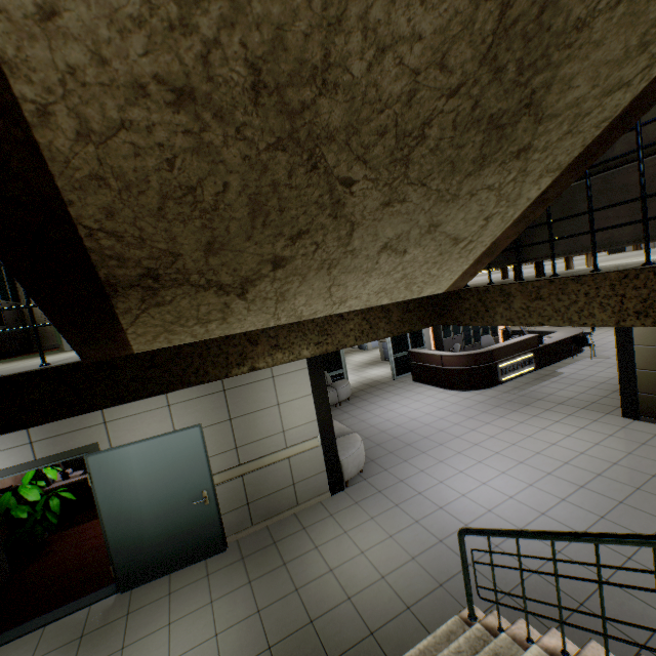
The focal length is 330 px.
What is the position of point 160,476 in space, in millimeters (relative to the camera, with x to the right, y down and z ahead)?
(-2413, 2133, 4723)

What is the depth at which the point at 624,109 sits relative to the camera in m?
1.52

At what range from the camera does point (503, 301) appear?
93.7 inches

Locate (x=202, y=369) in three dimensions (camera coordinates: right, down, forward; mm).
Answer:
(-823, 272, 2150)

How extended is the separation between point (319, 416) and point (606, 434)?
5778mm

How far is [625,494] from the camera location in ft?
16.0

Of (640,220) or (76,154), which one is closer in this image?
(76,154)

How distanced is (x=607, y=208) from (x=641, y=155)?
29 centimetres

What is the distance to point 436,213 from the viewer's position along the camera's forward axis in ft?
5.54

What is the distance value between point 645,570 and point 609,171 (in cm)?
235

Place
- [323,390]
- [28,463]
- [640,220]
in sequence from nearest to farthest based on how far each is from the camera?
[640,220] → [28,463] → [323,390]

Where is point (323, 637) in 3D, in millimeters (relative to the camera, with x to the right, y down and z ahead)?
(-50, 3368, 3574)

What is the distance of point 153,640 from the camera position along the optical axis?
3.87 metres

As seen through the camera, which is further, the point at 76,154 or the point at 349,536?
the point at 349,536

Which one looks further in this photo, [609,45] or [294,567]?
[294,567]

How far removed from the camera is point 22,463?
4176 millimetres

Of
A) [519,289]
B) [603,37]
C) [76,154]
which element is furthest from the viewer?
[519,289]

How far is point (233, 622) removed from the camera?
3.92 metres

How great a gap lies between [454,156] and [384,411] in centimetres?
901

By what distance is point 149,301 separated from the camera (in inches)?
57.3

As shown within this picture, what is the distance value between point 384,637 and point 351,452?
300cm

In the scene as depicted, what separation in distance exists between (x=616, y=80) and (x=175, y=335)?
2305mm

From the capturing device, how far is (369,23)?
84 cm
